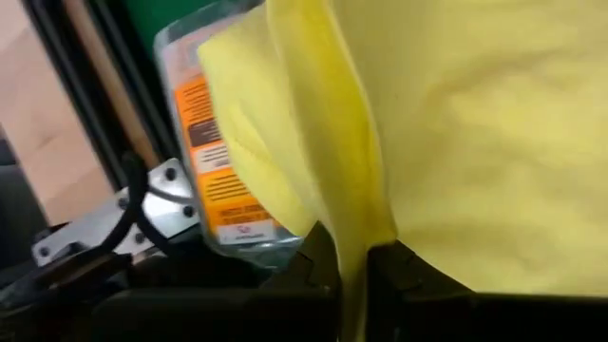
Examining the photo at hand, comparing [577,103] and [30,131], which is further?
[30,131]

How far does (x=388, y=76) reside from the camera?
165 millimetres

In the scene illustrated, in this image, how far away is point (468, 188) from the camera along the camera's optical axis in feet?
0.545

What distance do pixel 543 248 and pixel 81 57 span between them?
1.168ft

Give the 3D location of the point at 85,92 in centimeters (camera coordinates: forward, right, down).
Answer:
(25.0, -18.2, -6.7)

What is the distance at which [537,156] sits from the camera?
0.158 metres

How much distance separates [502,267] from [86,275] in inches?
8.17

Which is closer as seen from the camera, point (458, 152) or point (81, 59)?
point (458, 152)

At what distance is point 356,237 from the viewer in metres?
0.084

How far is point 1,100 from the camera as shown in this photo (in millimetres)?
300

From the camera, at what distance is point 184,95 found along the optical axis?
7.20 inches

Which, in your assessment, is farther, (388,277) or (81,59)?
(81,59)

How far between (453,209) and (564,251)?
0.193ft

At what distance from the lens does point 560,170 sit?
0.512ft

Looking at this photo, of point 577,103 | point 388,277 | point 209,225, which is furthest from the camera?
point 209,225

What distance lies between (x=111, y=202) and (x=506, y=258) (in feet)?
0.918

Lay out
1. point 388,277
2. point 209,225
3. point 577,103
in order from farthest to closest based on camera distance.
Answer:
point 209,225, point 577,103, point 388,277

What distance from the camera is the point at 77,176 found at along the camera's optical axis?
28.0cm

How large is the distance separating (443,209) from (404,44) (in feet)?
0.301

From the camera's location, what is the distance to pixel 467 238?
0.167 metres

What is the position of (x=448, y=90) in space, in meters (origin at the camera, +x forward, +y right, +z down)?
(0.163, 0.076, -0.044)

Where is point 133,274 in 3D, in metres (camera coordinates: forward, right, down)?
(0.161, -0.091, 0.053)

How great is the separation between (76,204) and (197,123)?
0.634ft
